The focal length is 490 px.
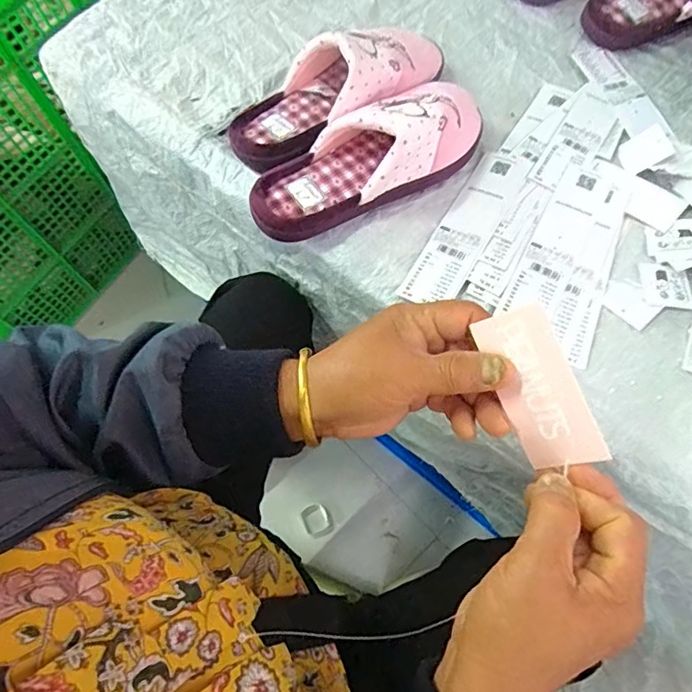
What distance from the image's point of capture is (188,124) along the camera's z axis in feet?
1.707

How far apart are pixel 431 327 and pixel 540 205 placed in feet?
0.782

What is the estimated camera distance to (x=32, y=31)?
27.41 inches

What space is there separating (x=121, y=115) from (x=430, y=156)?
346 mm

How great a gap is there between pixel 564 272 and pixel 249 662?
37.1cm

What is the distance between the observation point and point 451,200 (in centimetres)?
46.6

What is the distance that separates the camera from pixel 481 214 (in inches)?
17.90

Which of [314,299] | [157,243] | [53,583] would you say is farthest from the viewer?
[157,243]

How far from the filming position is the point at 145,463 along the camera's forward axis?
0.303 metres

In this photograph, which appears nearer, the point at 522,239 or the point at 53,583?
the point at 53,583

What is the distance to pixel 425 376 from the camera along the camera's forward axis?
273mm

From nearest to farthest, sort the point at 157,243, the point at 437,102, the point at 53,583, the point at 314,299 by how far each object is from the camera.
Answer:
the point at 53,583 → the point at 437,102 → the point at 314,299 → the point at 157,243

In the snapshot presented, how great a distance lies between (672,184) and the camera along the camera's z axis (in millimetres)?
455

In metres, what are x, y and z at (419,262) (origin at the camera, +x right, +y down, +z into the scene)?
(0.066, -0.075, 0.441)

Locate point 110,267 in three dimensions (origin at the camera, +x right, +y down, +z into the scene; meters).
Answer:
(-0.506, -0.169, 1.058)

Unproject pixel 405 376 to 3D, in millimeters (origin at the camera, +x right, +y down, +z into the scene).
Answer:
(33, 17, 275)

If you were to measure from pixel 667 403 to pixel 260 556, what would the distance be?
1.058 ft

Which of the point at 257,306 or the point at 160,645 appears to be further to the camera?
the point at 257,306

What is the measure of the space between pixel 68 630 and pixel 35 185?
0.844 meters

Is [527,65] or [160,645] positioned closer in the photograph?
[160,645]

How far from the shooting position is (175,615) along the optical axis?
229 mm

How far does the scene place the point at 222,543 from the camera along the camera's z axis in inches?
13.09

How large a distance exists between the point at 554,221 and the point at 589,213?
0.034 metres
